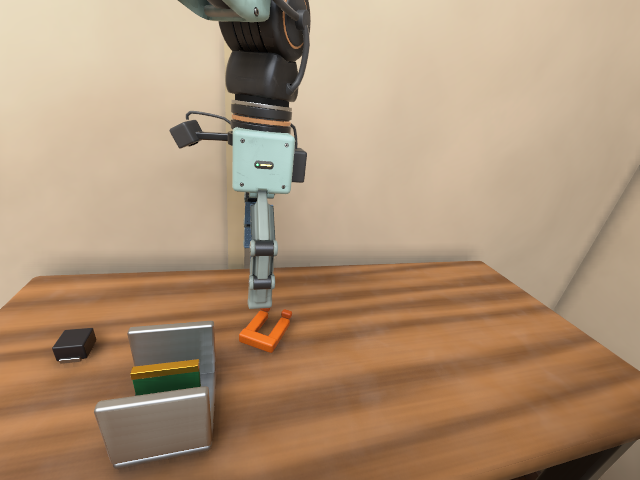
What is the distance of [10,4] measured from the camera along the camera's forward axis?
34.4 cm

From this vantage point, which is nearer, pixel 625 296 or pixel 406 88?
pixel 406 88

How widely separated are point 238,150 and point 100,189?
1.053 feet

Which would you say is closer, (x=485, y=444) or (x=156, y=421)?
(x=156, y=421)

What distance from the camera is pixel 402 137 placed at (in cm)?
54.5

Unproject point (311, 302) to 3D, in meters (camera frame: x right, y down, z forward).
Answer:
(-0.014, 0.105, 0.485)

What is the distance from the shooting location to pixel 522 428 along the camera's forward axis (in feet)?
1.077

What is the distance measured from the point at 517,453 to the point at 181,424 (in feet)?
1.097

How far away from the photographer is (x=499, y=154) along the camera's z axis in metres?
0.619

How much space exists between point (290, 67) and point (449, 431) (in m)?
0.414

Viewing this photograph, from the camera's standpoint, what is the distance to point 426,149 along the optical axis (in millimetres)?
569

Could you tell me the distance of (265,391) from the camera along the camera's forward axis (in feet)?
1.085

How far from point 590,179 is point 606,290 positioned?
1.088ft

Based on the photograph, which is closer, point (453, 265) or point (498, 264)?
point (453, 265)

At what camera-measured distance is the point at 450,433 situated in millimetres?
313

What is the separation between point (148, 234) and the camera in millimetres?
505

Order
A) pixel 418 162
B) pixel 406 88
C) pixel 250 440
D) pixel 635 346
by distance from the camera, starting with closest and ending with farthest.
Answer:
1. pixel 250 440
2. pixel 406 88
3. pixel 418 162
4. pixel 635 346

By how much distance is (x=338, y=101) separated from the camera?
1.599 ft

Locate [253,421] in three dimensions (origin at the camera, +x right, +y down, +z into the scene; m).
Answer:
(-0.069, 0.187, 0.299)

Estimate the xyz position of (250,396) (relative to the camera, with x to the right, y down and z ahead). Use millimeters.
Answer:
(-77, 174, 323)

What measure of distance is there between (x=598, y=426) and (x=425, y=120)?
0.503 m

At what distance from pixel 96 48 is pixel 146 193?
199mm

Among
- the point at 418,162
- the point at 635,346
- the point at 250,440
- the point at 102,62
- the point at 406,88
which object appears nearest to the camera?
the point at 250,440
